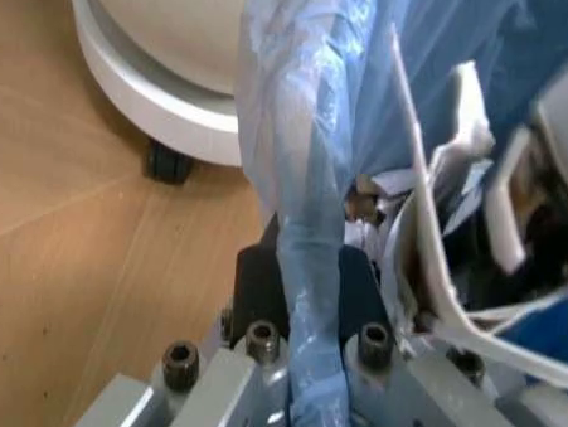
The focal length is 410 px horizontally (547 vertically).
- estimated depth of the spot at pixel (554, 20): 17.9 cm
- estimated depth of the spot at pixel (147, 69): 41.5 cm
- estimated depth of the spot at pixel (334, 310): 10.1 cm
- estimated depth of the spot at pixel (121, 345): 41.1 cm
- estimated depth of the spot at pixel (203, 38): 33.8 cm
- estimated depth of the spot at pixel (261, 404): 9.0 cm
